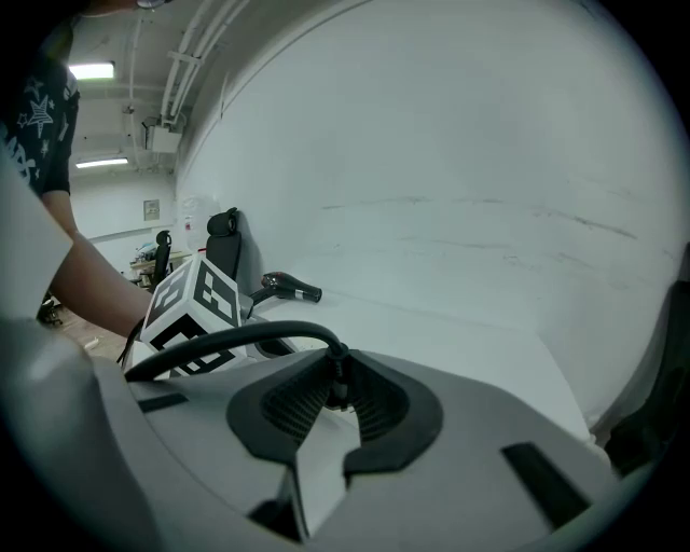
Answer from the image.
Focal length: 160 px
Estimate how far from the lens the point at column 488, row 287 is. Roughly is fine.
From the viewpoint of this photo, the point at column 488, row 287 is 13 inches away.
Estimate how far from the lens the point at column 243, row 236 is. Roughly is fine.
From the viewpoint of this photo, the point at column 243, row 236 is 36 inches away.
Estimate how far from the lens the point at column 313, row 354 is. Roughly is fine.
From the viewpoint of this photo, the point at column 313, row 354 is 4 inches away.
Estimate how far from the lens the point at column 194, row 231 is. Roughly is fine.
From the viewpoint of this photo, the point at column 194, row 231 is 39 inches away.
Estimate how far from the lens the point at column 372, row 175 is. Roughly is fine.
From the viewpoint of this photo, the point at column 372, row 175 is 17 inches away.
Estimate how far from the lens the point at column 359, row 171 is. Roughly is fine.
From the viewpoint of this photo, the point at column 359, row 171 is 17 inches away.
